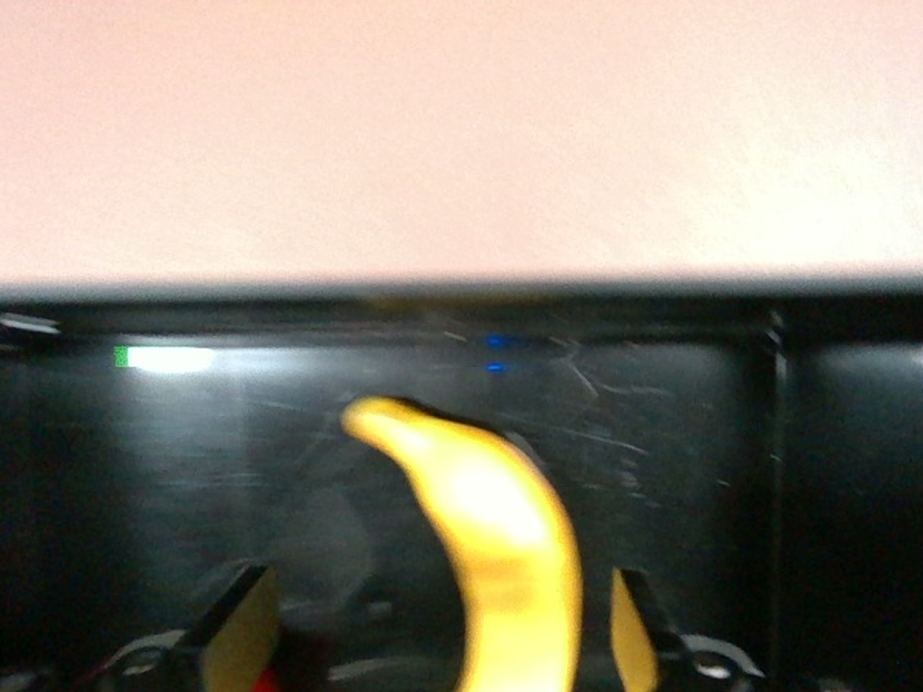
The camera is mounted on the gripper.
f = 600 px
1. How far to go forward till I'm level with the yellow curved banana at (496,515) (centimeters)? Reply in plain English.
The forward distance from the fingertips along the approach axis to the yellow curved banana at (496,515) is 3.4 centimeters.
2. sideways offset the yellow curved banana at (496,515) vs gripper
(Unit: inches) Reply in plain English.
Seen from the wrist camera, the yellow curved banana at (496,515) is offset from the fingertips by 0.6 inches to the right.
